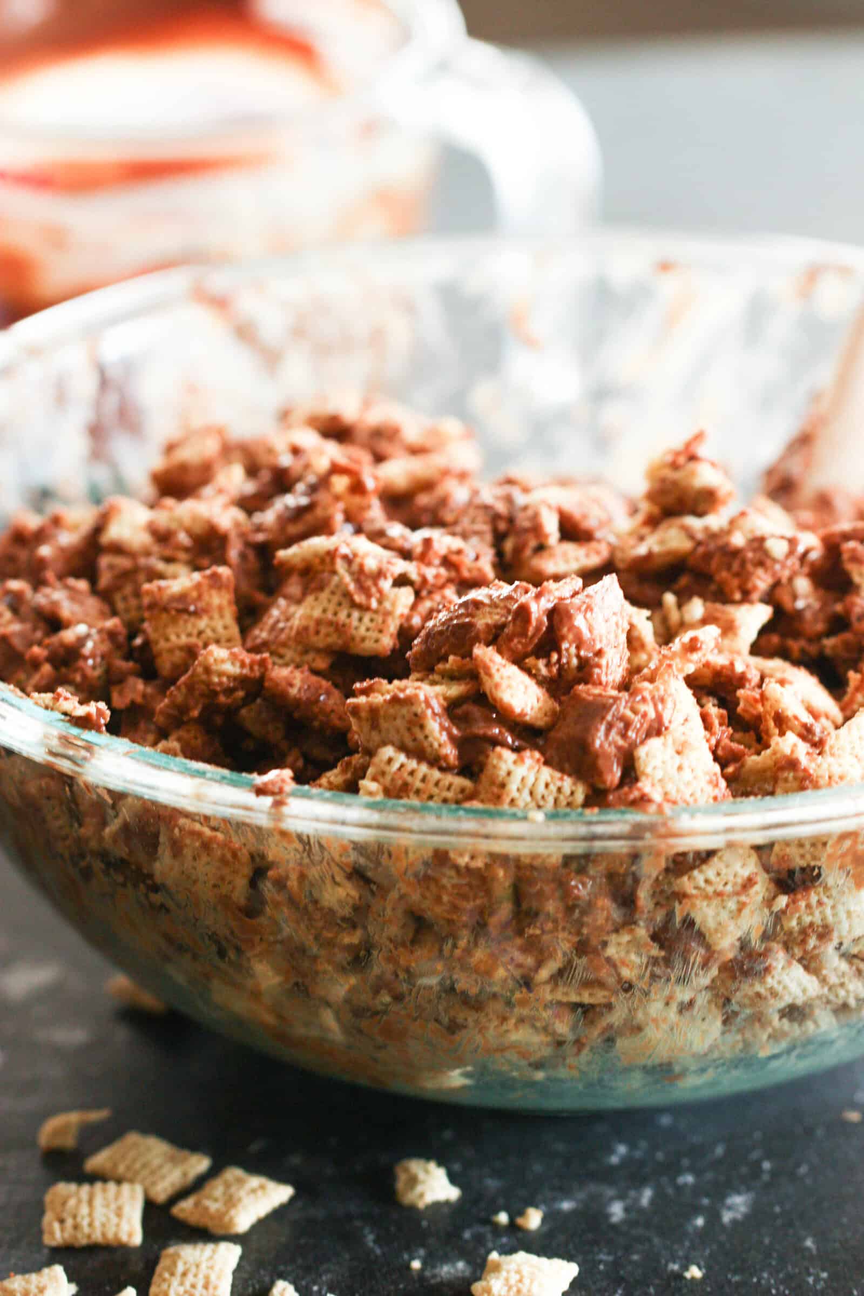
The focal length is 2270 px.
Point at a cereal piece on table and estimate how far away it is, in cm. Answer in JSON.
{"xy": [149, 1164], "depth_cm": 39.7}
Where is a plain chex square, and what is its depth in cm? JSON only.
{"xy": [232, 1202], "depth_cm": 38.7}
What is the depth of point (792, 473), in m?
0.501
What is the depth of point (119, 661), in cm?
40.3
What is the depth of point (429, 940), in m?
0.354
